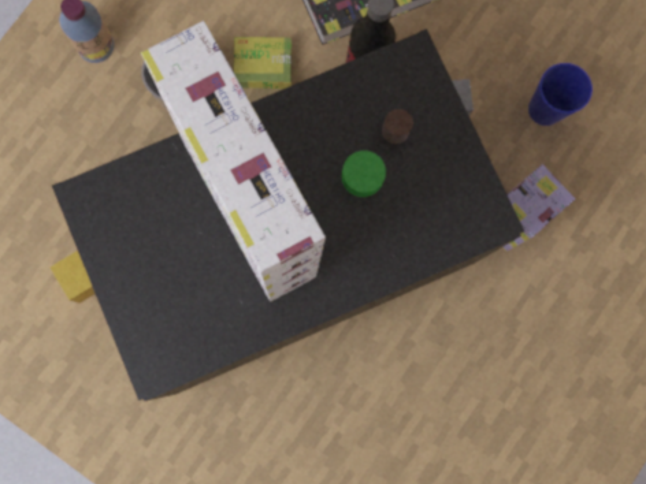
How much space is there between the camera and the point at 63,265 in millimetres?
1048

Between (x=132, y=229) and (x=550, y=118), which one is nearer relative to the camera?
(x=132, y=229)

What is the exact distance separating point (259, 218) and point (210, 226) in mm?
282

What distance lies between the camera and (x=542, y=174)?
1.015 m

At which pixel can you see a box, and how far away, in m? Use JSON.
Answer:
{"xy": [237, 160], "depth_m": 0.617}

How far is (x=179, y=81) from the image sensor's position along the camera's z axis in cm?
62.6

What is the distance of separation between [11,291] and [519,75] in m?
0.803

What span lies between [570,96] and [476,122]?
13.4cm

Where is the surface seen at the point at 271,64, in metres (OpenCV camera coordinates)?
(-0.075, -0.256, 1.134)

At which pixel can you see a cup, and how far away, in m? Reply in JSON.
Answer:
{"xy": [561, 93], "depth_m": 1.147}

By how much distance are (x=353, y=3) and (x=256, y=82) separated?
18.4cm

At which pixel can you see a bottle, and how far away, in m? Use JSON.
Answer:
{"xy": [85, 29], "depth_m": 1.057}

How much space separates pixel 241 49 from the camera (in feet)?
3.726

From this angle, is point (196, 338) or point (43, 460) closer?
point (196, 338)

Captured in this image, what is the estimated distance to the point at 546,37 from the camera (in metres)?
1.184

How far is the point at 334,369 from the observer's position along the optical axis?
1.093 meters

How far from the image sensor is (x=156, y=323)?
86.1cm

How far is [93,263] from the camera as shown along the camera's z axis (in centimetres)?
86.9

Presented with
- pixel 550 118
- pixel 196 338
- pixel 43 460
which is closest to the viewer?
pixel 196 338

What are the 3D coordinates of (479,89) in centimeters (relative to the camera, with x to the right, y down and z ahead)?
(23.1, -22.5, 116.7)
